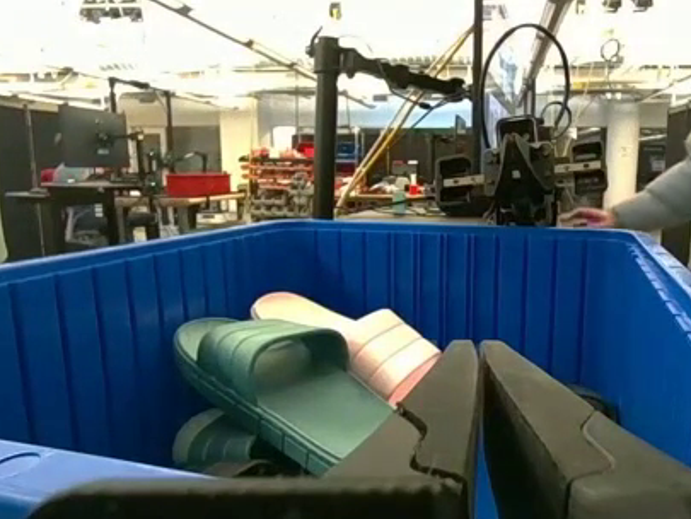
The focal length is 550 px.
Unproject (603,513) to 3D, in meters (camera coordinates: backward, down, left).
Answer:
(-0.047, 0.023, -0.023)

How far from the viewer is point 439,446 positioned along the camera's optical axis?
0.063 m

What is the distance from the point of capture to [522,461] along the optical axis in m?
0.071

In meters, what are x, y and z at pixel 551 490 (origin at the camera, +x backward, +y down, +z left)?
(-0.060, 0.026, -0.023)

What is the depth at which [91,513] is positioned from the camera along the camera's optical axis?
0.123 ft

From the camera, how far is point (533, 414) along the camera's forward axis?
0.071 m

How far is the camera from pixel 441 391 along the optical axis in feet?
0.259

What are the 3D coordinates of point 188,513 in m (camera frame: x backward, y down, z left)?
(-0.037, 0.016, 0.010)

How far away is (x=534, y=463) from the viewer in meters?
0.066

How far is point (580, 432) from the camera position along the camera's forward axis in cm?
6.4

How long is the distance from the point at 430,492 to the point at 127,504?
1.9 cm

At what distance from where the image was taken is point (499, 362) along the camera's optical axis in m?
0.091

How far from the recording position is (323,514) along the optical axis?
0.035 meters
